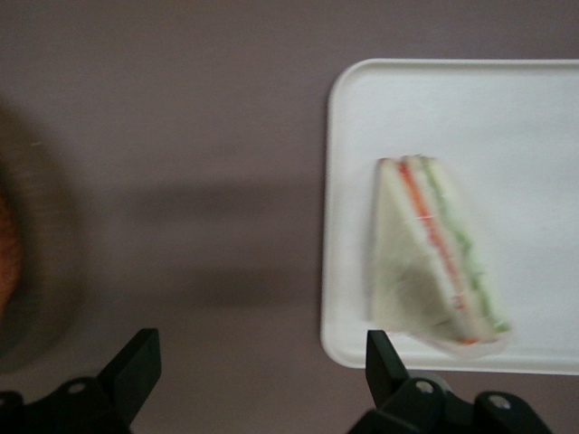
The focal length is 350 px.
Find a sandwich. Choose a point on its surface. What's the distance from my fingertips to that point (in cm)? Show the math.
Where the fingertips would meet: pixel (265, 334), depth: about 16.3 cm
Sandwich: pixel (432, 249), depth: about 29.8 cm
Forward = object depth - fingertip depth = 29.8 - 16.3 = 13.5 cm
Right of the fingertips: about 13.2 cm
Down from the fingertips: about -2.9 cm
Distance = sqrt(forward^2 + right^2 + down^2) = sqrt(13.5^2 + 13.2^2 + (-2.9)^2) = 19.1 cm
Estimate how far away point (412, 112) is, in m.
0.28
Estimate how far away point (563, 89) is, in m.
0.27
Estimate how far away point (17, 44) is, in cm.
28.1
